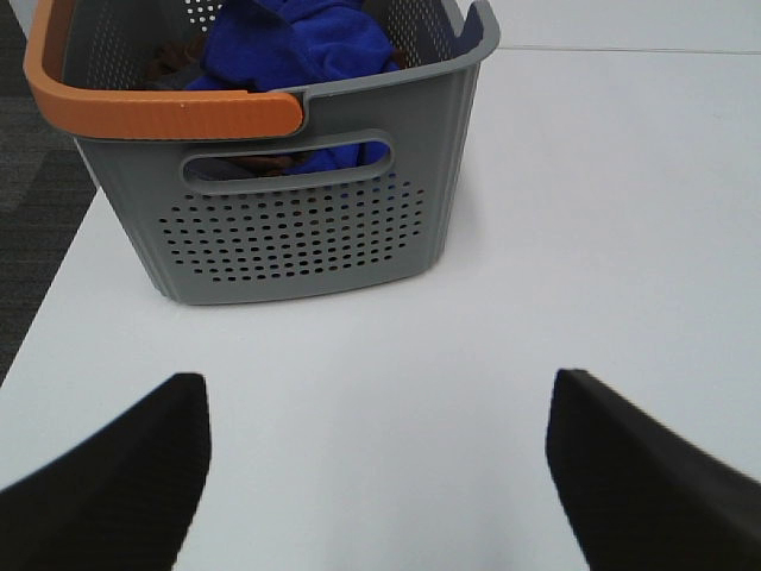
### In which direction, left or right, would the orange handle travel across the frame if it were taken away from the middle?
Left

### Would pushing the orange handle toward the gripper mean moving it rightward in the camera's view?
Yes

